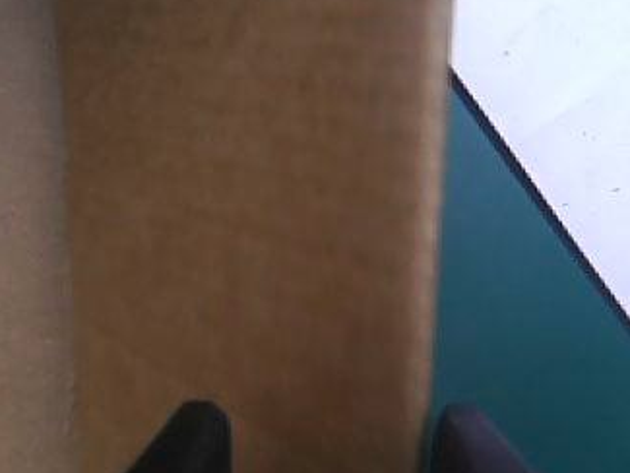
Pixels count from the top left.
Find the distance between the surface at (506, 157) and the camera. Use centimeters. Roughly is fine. 23
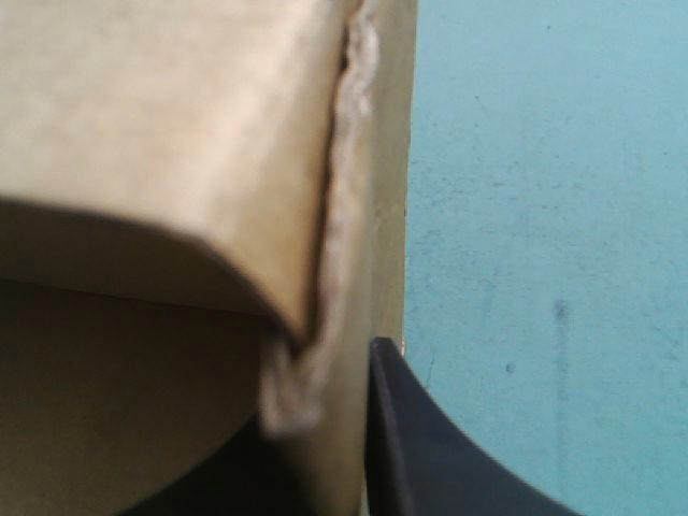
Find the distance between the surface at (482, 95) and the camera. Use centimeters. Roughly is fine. 33
